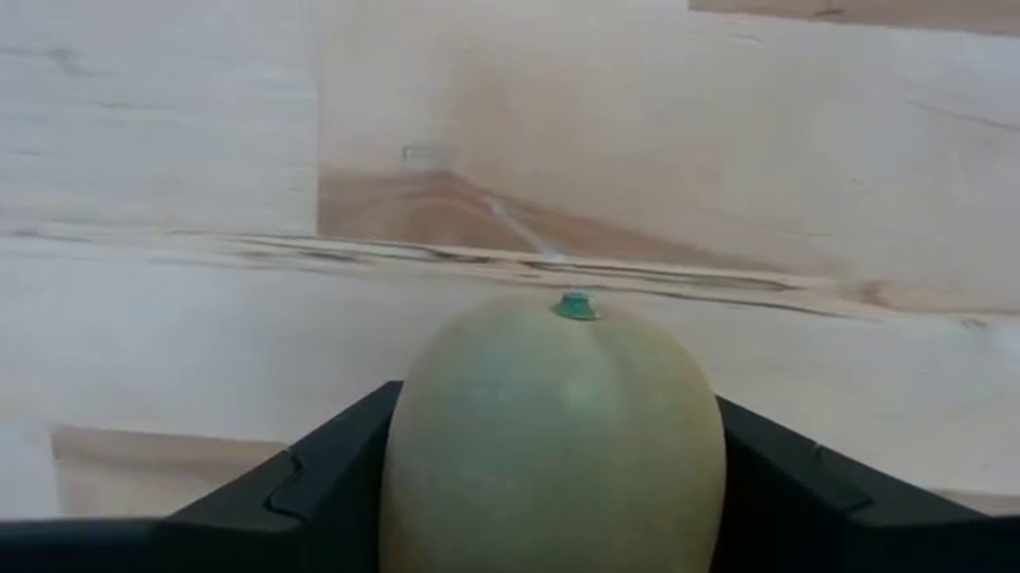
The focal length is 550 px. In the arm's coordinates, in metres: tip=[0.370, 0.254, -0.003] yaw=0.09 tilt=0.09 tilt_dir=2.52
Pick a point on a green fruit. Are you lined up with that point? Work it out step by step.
Green fruit: at (555, 448)
Spot straight below the gripper: (542, 398)
Gap right in the picture ≈ 0.001 m
Gap up in the picture ≈ 0.011 m (as if seen from straight overhead; perspective puts the point's pixel below the landing spot)
Picture right, in the arm's axes = (cos(yaw), sin(yaw)) = (cos(0.09), sin(0.09)) = (0.996, 0.090)
Picture up, in the arm's axes = (-sin(yaw), cos(yaw)) = (-0.090, 0.996)
Move = gap right × picture right + gap up × picture up = 0.001 × (0.996, 0.090) + 0.011 × (-0.090, 0.996) = (0.000, 0.011) m
Goal = tip + move = (0.370, 0.254) + (0.000, 0.011) = (0.370, 0.265) m
Length of the move = √(0.000² + 0.011²) = 0.011 m
Lined up (within 0.02 m)? 0.011 < 0.02, so yes
